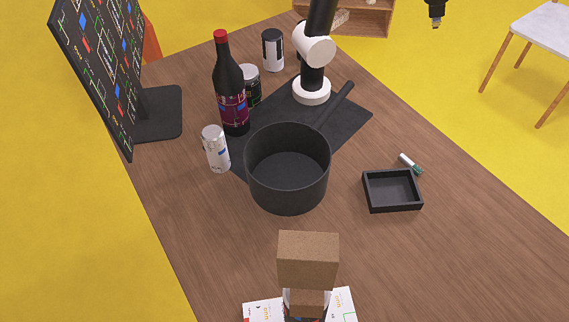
Prompt: Distance of point (440,160) relative to the monitor at (115,70)?
Response: 31.7 inches

Prompt: Check which of point (496,137) and the monitor at (115,70) is farther from the camera.
Response: point (496,137)

Prompt: which one is more distant the box at (307,259) or the can at (216,148)
Response: the can

Prompt: How far off is point (339,149) from the box at (307,259)?
Response: 24.9 inches

Prompt: How far does point (33,104) lie from the point of view of this shot?
Response: 92.6 inches

Prompt: Where along the depth axis is the bottle at (229,88), counting from the camera?
Response: 35.0 inches

Prompt: What's the camera depth reading for point (440,160)?
Response: 37.9 inches

